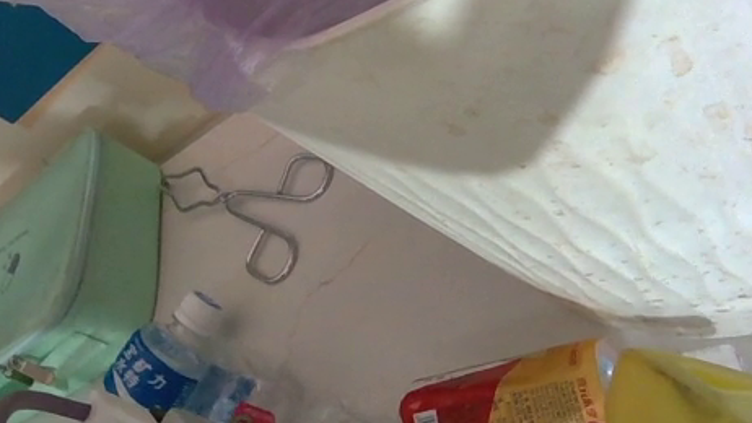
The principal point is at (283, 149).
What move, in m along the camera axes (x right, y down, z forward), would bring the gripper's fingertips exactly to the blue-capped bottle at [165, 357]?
(-0.079, 0.102, 0.324)
